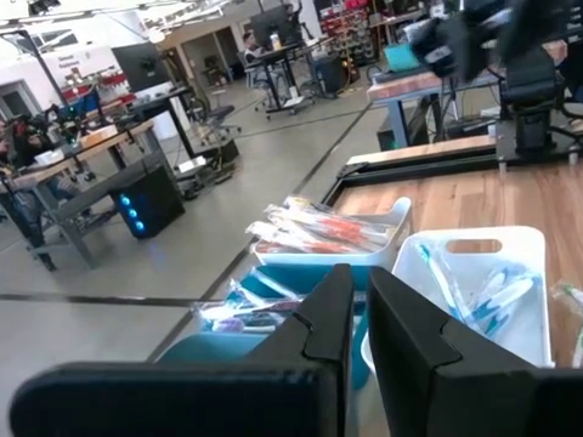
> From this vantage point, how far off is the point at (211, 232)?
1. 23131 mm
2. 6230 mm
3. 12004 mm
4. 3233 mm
4
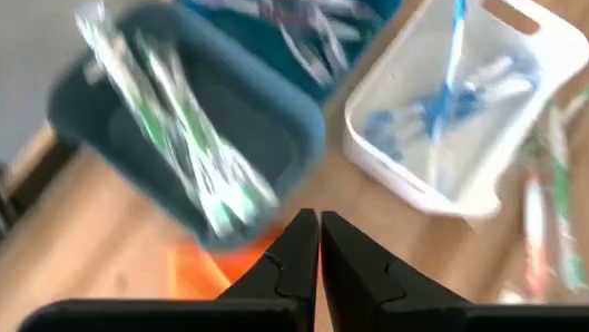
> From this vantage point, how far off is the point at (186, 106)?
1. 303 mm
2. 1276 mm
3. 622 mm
1
